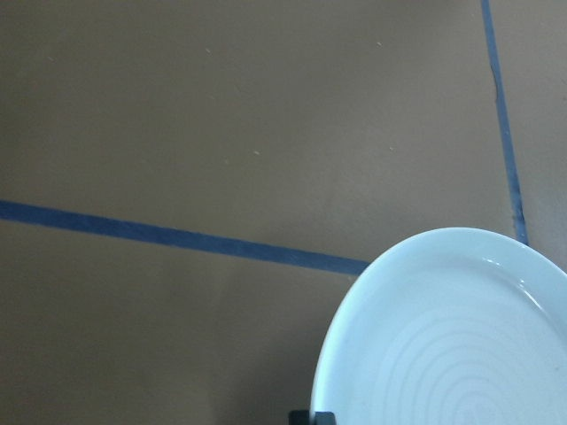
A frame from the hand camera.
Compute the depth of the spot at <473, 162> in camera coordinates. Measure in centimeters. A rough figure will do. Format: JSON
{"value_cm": 31}
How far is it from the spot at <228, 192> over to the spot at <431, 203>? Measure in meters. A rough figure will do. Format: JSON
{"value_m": 0.14}
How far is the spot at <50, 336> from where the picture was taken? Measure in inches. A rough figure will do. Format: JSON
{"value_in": 7}
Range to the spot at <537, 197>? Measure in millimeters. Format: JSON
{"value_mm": 316}
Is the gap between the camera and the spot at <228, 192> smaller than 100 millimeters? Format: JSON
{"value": false}
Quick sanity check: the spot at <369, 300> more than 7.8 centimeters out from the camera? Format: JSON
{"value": true}
